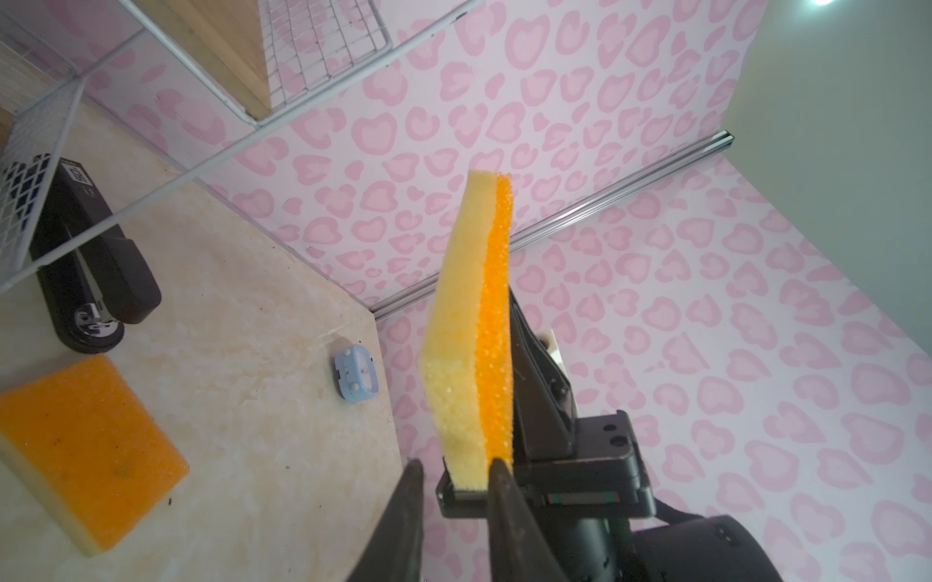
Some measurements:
Q1. If the orange sponge located at <85, 447> swapped spots with whatever lies at the centre of the frame, would the centre item head right or left?
A1. left

Q2. In OpenGL-style texture coordinates with v = 0 at the bottom of the image, which has the smaller v, the orange sponge located at <85, 447> or the black stapler located at <102, 292>?
A2. the orange sponge

Q3. The black stapler located at <102, 292> would fall on which page of a book spread, left or right, if the image is printed mirrored?
A3. right

